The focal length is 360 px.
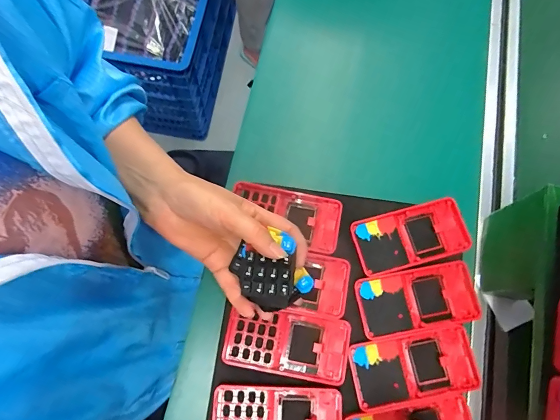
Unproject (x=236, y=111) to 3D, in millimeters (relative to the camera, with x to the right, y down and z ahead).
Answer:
(-177, -404, 1479)

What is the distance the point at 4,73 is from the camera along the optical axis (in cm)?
19.7

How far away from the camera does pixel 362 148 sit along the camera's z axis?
1.389m

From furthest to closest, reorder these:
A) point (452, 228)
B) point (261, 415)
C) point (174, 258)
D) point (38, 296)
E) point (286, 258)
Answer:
1. point (174, 258)
2. point (452, 228)
3. point (261, 415)
4. point (286, 258)
5. point (38, 296)

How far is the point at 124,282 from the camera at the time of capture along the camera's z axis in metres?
0.348

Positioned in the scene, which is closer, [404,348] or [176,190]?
[176,190]

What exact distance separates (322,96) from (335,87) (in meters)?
0.065

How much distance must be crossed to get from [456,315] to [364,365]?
11.2 cm

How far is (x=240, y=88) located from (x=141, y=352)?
1247 mm

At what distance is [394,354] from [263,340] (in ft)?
0.436

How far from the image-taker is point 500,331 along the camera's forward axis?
390mm

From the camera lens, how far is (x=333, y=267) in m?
0.394

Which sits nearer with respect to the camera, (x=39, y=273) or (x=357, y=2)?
(x=39, y=273)

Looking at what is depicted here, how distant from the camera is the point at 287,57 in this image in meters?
1.282

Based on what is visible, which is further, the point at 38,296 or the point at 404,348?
the point at 404,348

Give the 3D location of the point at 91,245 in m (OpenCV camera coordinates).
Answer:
(-0.158, 0.030, 0.303)

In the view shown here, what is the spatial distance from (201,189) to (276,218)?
2.90 inches

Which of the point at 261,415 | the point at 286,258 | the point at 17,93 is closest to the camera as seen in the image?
the point at 17,93

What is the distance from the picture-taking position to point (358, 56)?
1.162 metres

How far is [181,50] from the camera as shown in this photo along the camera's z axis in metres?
1.056

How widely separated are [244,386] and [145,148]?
0.251 m

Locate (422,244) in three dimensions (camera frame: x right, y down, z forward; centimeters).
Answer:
(16.9, 4.1, 43.0)

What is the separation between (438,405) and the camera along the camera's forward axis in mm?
357
